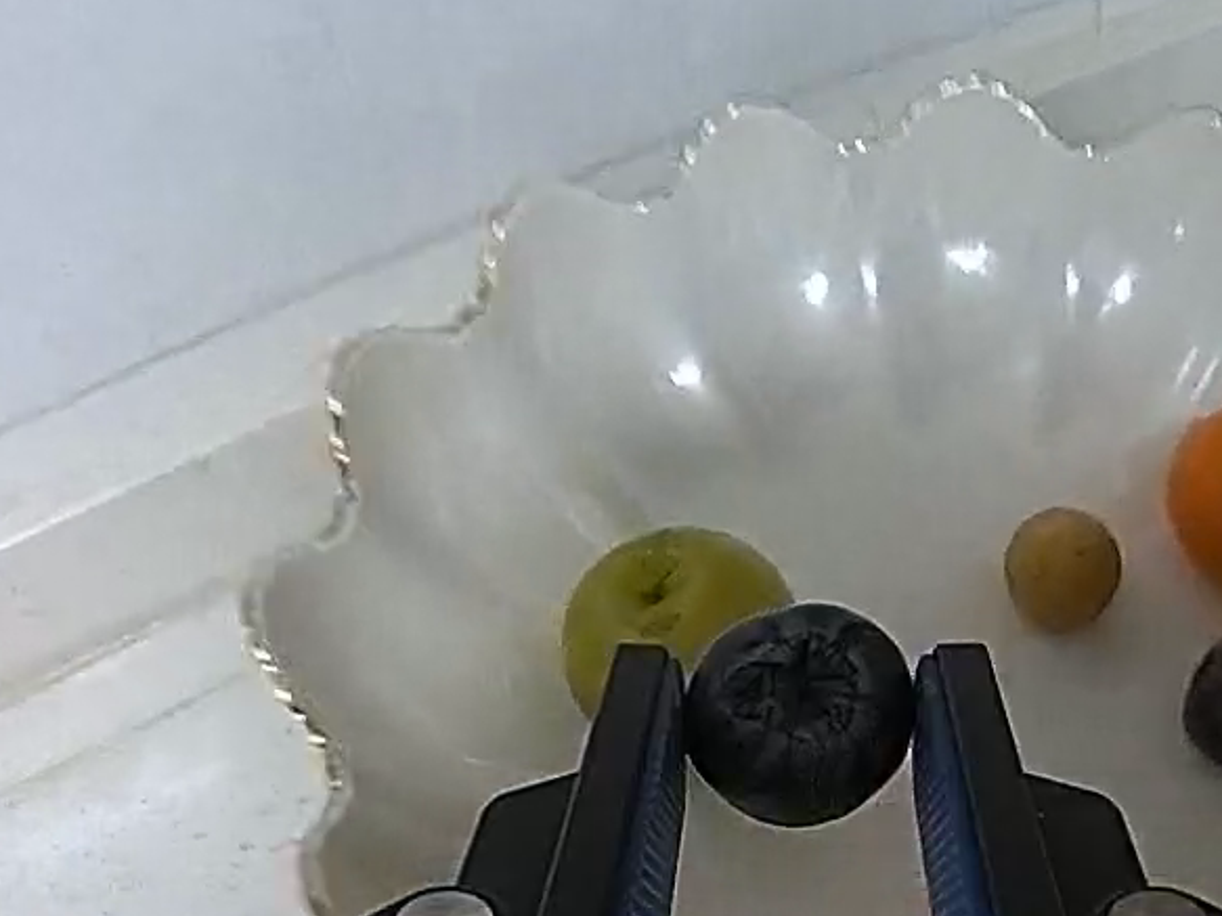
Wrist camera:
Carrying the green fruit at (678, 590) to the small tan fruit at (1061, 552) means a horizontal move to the right in the frame.
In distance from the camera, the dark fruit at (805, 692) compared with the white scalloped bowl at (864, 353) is closer.
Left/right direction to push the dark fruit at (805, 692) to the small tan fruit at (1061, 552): right.
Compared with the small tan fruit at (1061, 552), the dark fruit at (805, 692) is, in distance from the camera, closer.
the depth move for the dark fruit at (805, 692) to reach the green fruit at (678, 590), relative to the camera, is farther
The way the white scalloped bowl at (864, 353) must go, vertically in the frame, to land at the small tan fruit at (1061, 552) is down.
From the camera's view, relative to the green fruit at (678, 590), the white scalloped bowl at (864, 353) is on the right.
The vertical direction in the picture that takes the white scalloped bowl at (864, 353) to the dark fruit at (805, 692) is down.
